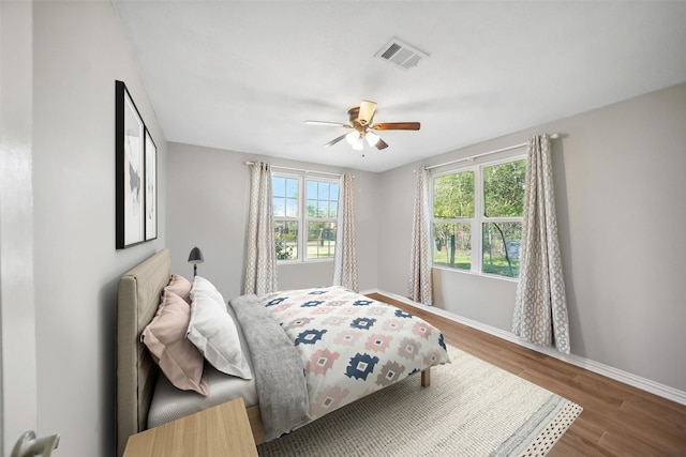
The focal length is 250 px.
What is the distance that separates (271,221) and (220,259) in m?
0.89

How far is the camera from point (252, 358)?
1.54 m

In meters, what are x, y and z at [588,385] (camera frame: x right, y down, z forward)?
(2.08, 1.33, 2.14)

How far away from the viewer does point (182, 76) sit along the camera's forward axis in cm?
185

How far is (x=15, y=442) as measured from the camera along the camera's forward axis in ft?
1.27

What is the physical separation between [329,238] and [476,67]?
3.25 m

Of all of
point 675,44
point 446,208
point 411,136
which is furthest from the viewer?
point 446,208

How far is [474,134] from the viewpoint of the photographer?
2.99 meters

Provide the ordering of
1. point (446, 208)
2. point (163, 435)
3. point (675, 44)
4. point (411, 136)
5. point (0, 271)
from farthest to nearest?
1. point (446, 208)
2. point (411, 136)
3. point (675, 44)
4. point (163, 435)
5. point (0, 271)

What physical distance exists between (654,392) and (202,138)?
5.04 meters

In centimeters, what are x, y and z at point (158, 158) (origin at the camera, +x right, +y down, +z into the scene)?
(-181, -68, 247)

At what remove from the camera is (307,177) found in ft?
13.9

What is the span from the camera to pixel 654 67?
5.73 feet

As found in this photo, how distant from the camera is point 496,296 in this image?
3104 millimetres

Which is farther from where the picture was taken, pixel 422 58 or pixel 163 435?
pixel 422 58

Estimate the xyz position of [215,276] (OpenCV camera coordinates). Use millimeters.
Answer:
(-1770, 672, 3521)

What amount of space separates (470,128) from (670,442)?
9.27ft

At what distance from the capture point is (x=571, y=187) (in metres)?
2.49

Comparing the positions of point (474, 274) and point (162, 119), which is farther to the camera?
point (474, 274)

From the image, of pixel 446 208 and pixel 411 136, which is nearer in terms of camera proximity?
pixel 411 136

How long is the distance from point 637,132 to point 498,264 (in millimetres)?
1719

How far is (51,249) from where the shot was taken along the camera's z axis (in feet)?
2.34

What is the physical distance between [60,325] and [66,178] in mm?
456
